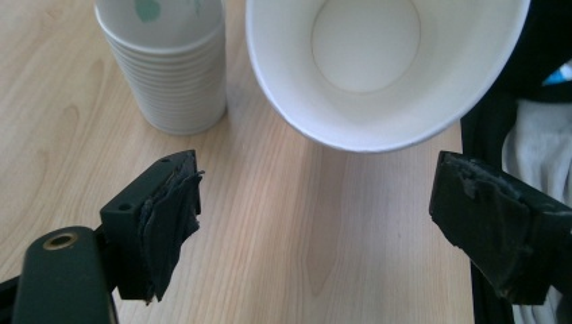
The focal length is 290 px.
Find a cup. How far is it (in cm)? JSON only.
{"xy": [165, 37], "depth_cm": 15.2}
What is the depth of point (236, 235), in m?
0.22
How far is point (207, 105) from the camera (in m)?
0.22
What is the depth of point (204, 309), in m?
0.20
